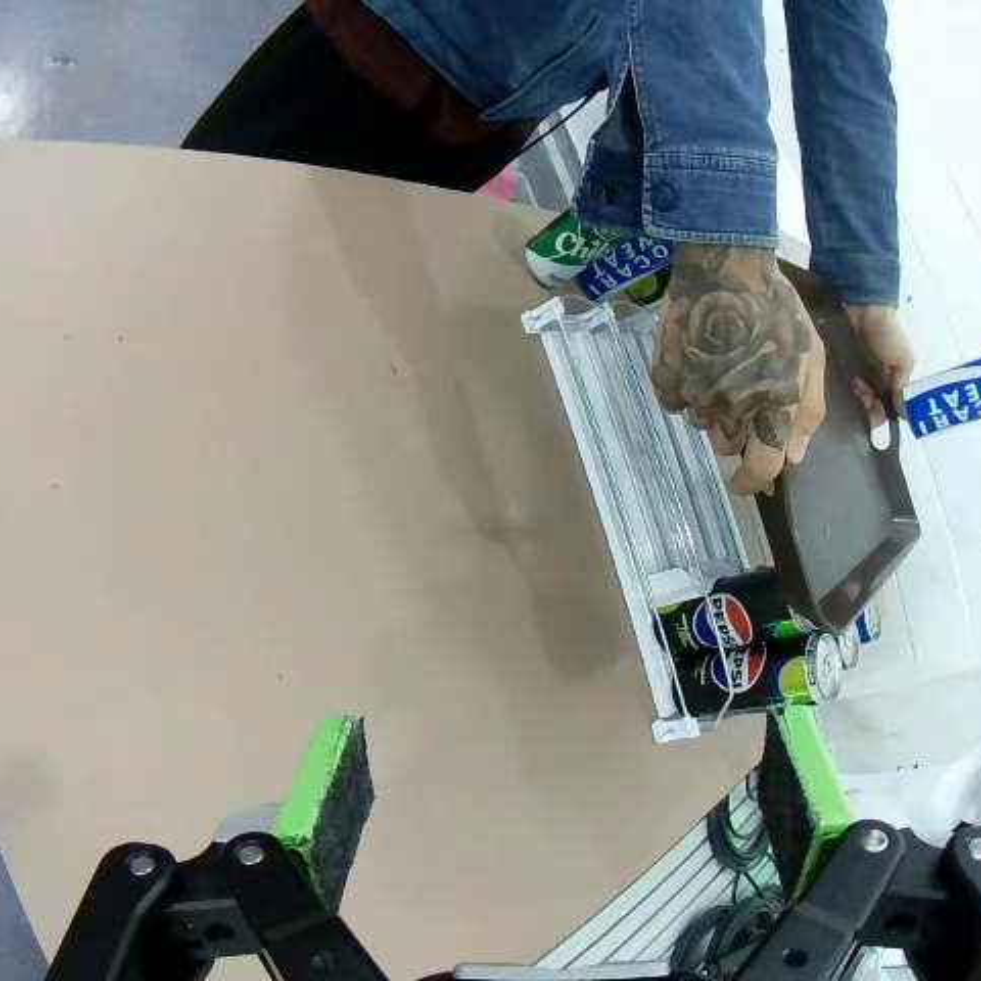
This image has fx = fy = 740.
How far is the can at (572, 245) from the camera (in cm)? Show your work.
True size ≈ 4.6 cm
Endpoints: (554, 221), (586, 264)
Apparent size = sqrt((586 - 554)^2 + (264 - 221)^2) = 54 px
Distance = focal length * true size / apparent size = 740 * 4.6 / 54 = 63.0 cm
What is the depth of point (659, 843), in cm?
55.4
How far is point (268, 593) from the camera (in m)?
0.402
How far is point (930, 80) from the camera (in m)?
1.455
